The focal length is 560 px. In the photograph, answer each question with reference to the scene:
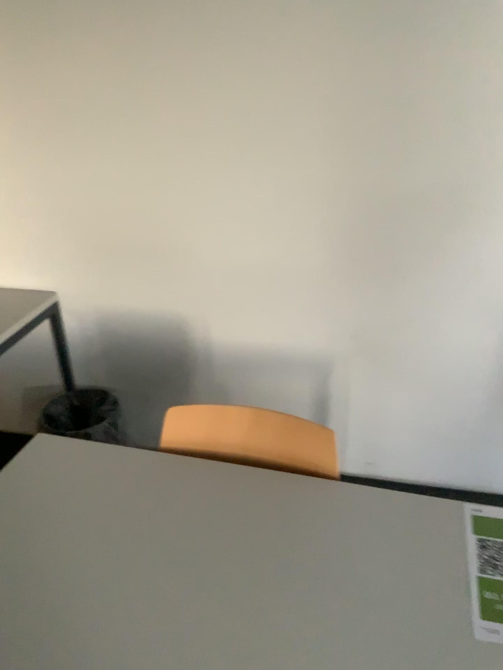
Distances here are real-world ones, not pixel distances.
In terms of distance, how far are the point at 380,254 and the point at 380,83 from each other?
1.67 ft

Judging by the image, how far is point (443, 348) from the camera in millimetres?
1920

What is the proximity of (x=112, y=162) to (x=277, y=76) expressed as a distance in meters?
0.62

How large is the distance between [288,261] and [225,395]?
623 millimetres

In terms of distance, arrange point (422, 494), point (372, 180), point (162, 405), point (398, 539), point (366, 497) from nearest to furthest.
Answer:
1. point (398, 539)
2. point (366, 497)
3. point (422, 494)
4. point (372, 180)
5. point (162, 405)

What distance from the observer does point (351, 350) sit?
200cm

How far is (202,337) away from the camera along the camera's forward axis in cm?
212

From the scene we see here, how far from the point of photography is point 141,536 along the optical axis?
1048 millimetres

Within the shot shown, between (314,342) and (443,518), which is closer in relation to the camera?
(443,518)

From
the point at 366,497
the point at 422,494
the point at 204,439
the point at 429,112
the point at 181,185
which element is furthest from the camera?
the point at 181,185

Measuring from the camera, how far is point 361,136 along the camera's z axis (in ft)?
5.49

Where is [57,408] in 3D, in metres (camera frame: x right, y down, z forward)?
(-0.81, 0.34, 2.37)

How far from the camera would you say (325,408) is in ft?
6.98

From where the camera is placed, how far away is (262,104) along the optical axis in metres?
1.70

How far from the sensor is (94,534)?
1.06 m

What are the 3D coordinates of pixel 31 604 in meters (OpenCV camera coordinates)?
(-0.36, 0.46, 0.93)

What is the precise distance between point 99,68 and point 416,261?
3.85 feet

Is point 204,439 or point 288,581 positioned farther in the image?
point 204,439

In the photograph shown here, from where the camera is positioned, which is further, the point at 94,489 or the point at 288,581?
the point at 94,489

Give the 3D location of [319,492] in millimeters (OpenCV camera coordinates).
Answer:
(141, 336, 1146)

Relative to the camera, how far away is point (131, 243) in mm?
2008

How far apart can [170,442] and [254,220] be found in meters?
0.86

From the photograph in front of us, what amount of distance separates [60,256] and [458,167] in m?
1.41
